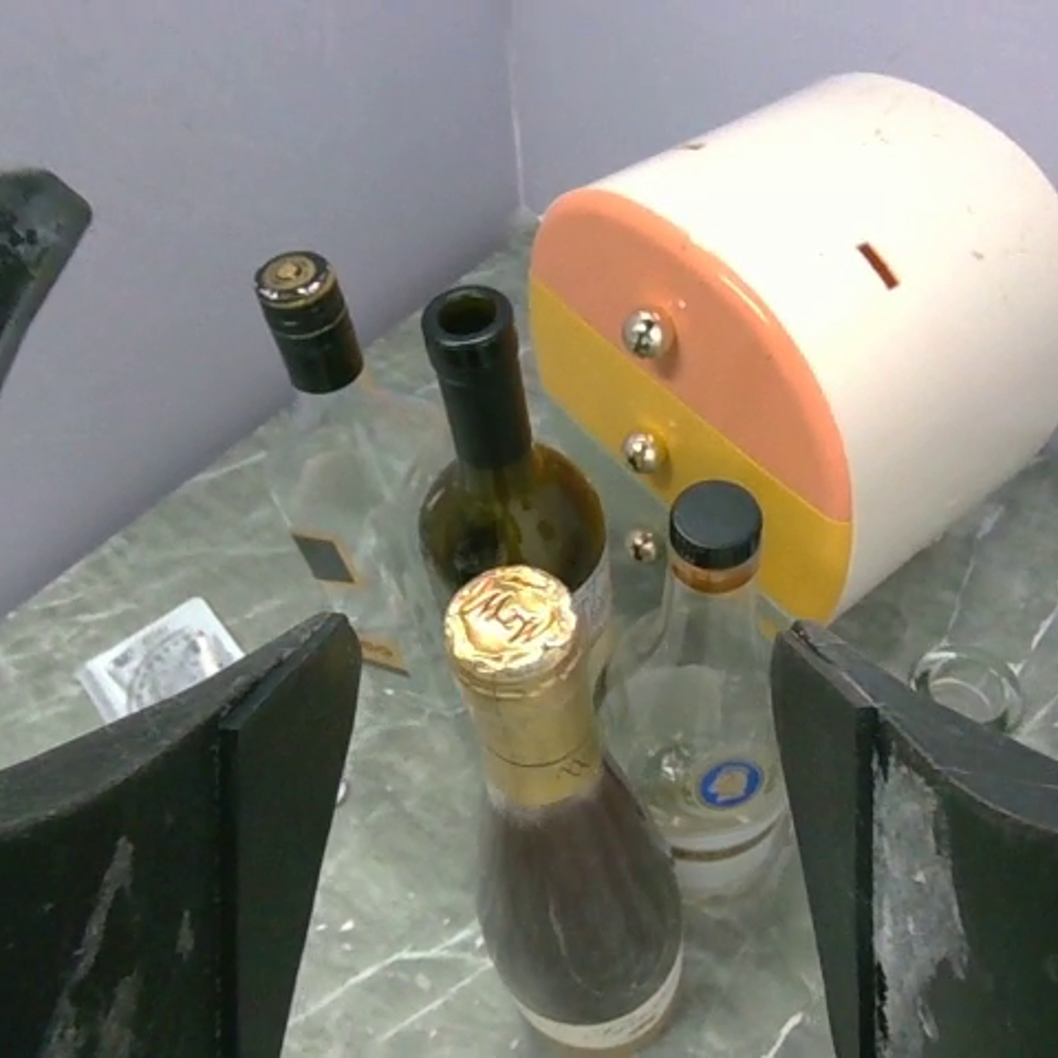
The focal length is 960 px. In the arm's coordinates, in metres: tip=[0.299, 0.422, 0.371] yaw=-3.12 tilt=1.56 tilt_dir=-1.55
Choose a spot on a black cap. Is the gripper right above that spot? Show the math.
Black cap: at (717, 525)
Where the gripper would land: (625, 1014)
Error right in the image: about 0.034 m
Error up in the image: about 0.104 m
Image right, in the arm's axes = (cos(yaw), sin(yaw)) = (cos(-3.12), sin(-3.12)) = (-1.000, -0.022)
Image up, in the arm's axes = (-sin(yaw), cos(yaw)) = (0.022, -1.000)
Move = error right * image right + error up * image up = 0.034 * (-1.000, -0.022) + 0.104 * (0.022, -1.000) = (-0.032, -0.105) m
New position = tip + move = (0.299, 0.422) + (-0.032, -0.105) = (0.267, 0.317) m
Length of the move = sqrt((-0.032)^2 + (-0.105)^2) = 0.110 m
Lined up (within 0.02 m)? 0.110 >= 0.02, so no
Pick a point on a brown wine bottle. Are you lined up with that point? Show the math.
Brown wine bottle: at (571, 862)
Where the gripper would land: (625, 1014)
Error right in the image: about -0.010 m
Error up in the image: about 0.014 m
Image right, in the arm's axes = (cos(yaw), sin(yaw)) = (cos(-3.12), sin(-3.12)) = (-1.000, -0.022)
Image up, in the arm's axes = (-sin(yaw), cos(yaw)) = (0.022, -1.000)
Move = error right * image right + error up * image up = -0.010 * (-1.000, -0.022) + 0.014 * (0.022, -1.000) = (0.010, -0.014) m
New position = tip + move = (0.299, 0.422) + (0.010, -0.014) = (0.309, 0.408) m
Length of the move = sqrt(0.010^2 + (-0.014)^2) = 0.017 m
Lined up (within 0.02 m)? 0.017 < 0.02, so yes
